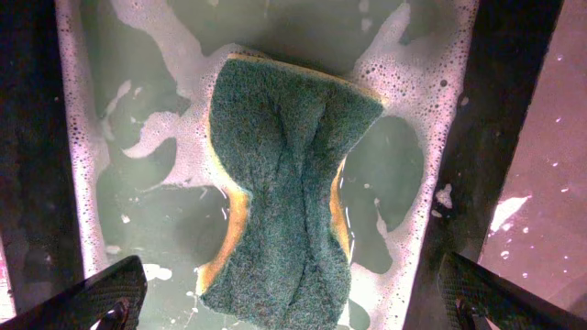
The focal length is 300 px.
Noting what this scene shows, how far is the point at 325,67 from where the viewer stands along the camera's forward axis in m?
0.117

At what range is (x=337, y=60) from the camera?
117 millimetres

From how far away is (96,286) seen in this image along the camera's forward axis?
0.243 feet

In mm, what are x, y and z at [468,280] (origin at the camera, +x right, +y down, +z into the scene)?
(48, 32, 82)

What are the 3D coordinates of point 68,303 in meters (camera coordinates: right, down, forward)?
(-0.051, 0.031, 0.066)

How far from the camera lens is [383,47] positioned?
0.382 feet

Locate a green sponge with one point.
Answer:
(279, 183)

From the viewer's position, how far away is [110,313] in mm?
82

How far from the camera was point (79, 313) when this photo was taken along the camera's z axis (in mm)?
68

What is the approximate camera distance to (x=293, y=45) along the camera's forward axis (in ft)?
0.377

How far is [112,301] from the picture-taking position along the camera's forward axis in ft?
0.261
